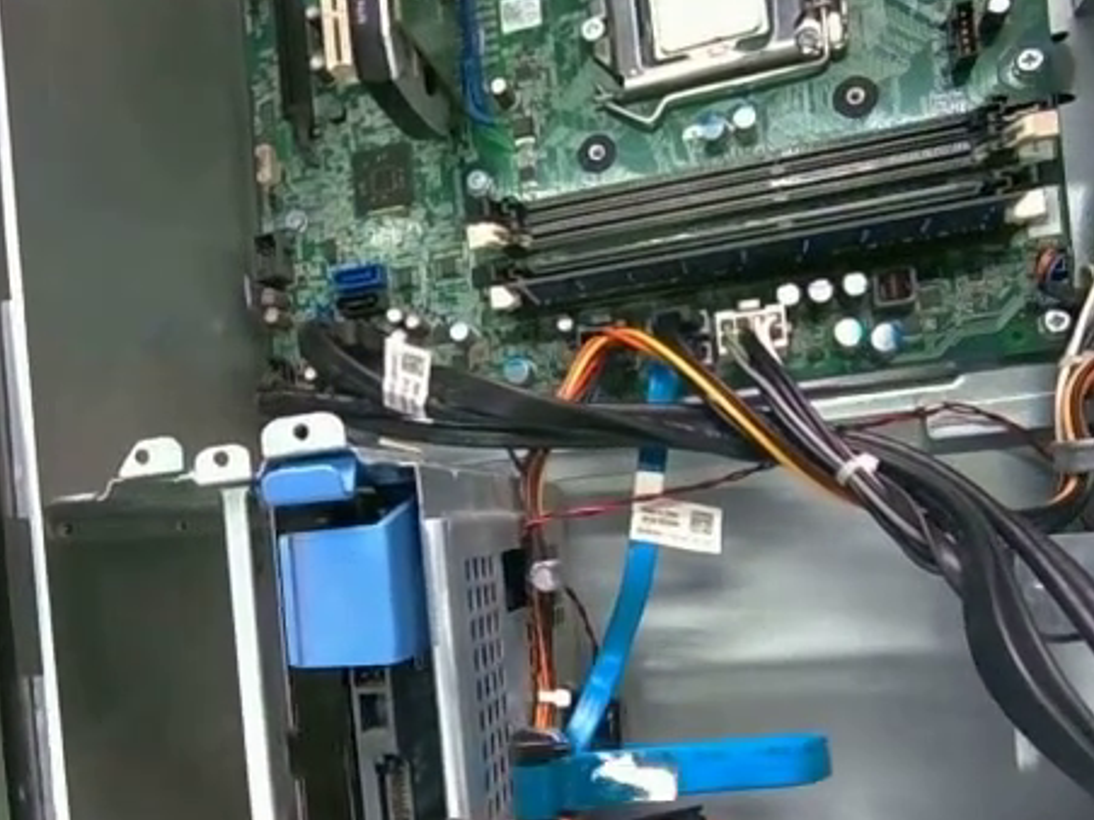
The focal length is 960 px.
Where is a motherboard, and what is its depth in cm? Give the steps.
Pixel: (538, 136)
Edge pixels: (257, 158), (1058, 158)
Apparent size = 1058 - 257 = 801 px
Actual size ~ 24.5 cm
Depth = focal length * actual size / apparent size = 960 * 24.5 / 801 = 29.4 cm
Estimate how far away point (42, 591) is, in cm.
19.5
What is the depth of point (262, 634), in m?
0.193
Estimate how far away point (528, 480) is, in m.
0.260
